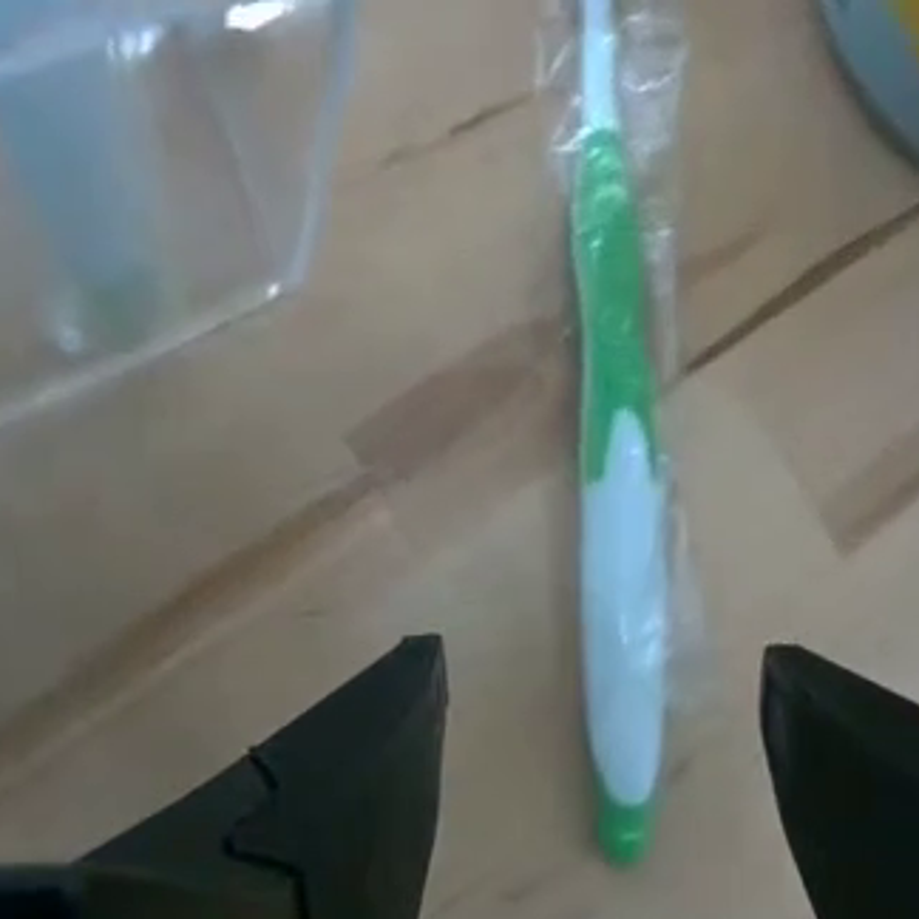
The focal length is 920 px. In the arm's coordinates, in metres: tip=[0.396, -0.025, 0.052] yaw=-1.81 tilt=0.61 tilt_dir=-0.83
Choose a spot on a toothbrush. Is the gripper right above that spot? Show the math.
Toothbrush: at (622, 466)
Going straight down, the gripper lands at: (494, 675)
Gap right in the picture ≈ 0.019 m
Gap up in the picture ≈ 0.033 m
Picture right, in the arm's axes = (cos(yaw), sin(yaw)) = (cos(-1.81), sin(-1.81)) = (-0.237, -0.972)
Picture up, in the arm's axes = (-sin(yaw), cos(yaw)) = (0.972, -0.237)
Move = gap right · picture right + gap up · picture up = 0.019 · (-0.237, -0.972) + 0.033 · (0.972, -0.237) = (0.028, -0.026) m
Goal = tip + move = (0.396, -0.025) + (0.028, -0.026) = (0.424, -0.051) m
Distance to move = √(0.028² + (-0.026)²) = 0.038 m
Lined up (within 0.02 m)? 0.038 ≥ 0.02, so no
